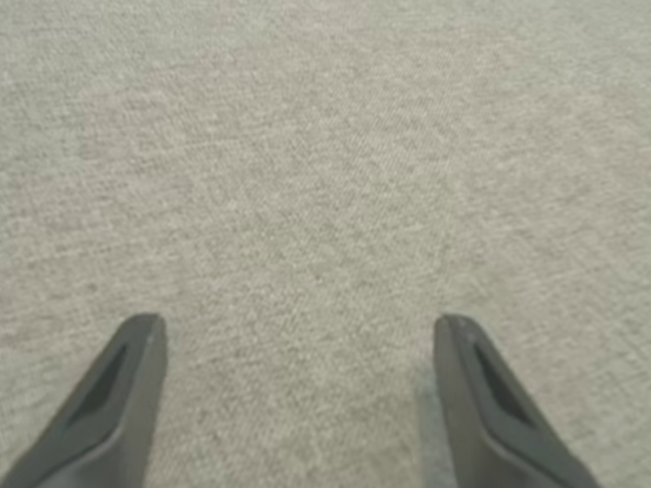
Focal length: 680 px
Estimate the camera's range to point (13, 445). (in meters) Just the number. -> 0.086
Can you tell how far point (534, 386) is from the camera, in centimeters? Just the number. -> 11.1
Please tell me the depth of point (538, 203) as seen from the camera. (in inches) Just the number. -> 5.9
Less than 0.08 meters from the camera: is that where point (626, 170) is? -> no
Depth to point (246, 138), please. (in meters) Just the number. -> 0.148
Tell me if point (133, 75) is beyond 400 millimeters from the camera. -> no
